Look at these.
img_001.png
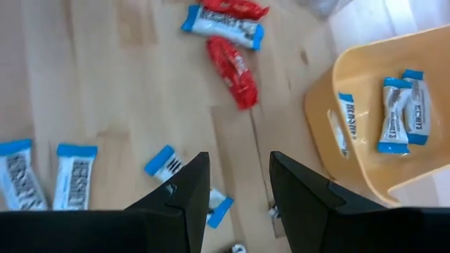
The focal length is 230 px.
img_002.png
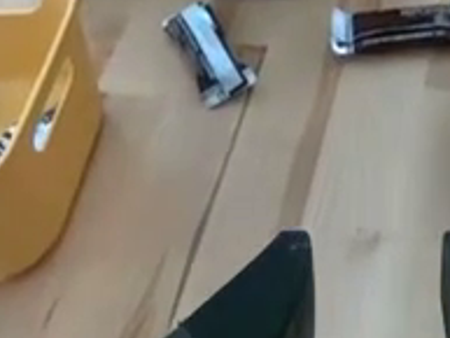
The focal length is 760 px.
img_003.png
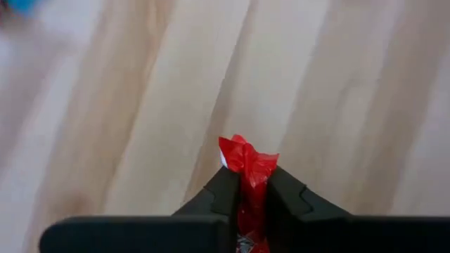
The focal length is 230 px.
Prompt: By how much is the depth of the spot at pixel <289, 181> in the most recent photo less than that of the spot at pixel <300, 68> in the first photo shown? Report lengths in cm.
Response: 20.0

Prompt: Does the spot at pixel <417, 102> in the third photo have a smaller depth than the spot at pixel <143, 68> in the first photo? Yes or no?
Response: yes

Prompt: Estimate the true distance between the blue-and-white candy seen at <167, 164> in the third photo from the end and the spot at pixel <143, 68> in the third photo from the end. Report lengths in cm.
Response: 10.7

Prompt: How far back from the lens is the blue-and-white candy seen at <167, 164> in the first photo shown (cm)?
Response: 23.3

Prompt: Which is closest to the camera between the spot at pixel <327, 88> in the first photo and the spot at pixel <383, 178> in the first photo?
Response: spot at pixel <327, 88> in the first photo

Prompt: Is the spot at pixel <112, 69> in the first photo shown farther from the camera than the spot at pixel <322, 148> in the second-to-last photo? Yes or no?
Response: no

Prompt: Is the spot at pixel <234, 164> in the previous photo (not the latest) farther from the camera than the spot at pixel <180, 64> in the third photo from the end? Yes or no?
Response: yes

